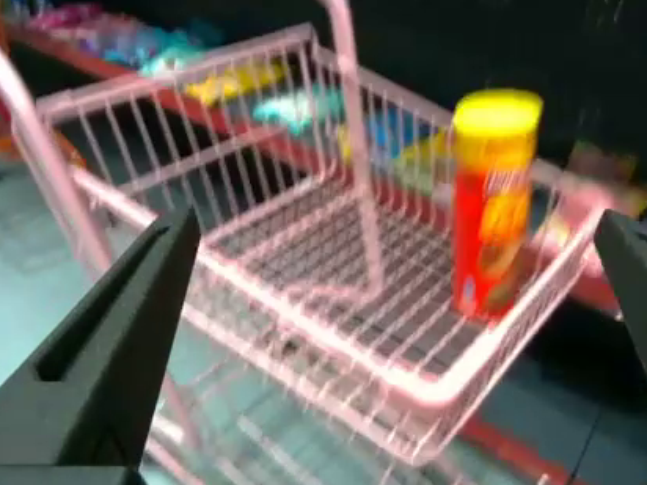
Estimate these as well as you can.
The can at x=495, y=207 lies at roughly 438 mm from the camera.
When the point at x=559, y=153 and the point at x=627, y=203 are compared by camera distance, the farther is the point at x=559, y=153.
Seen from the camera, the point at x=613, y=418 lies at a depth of 941 mm.
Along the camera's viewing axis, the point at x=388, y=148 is 918 mm out.
